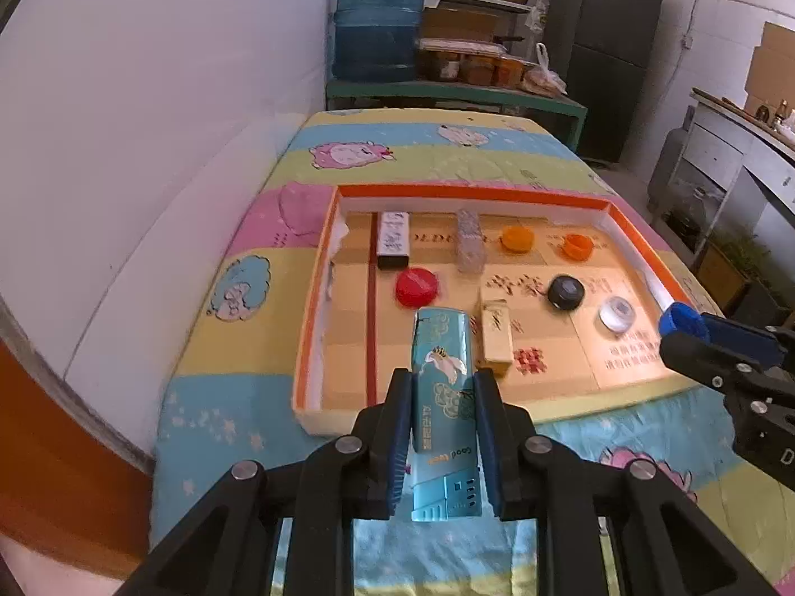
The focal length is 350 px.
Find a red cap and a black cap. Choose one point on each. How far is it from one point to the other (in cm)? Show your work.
Red cap: pixel (416, 283), depth ≈ 23.8 cm
Black cap: pixel (565, 293), depth ≈ 25.3 cm
Offset across the image ≈ 11.2 cm
Depth offset = 25.3 − 23.8 = 1.5 cm
Distance = √(offset across the image² + depth offset²) = √(11.2² + 1.5²) = 11.3 cm
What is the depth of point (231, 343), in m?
0.20
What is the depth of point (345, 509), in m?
0.06
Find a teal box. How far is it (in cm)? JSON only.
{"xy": [444, 425], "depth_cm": 10.8}
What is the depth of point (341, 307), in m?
0.23
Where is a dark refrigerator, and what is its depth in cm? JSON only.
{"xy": [590, 22], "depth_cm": 137.2}
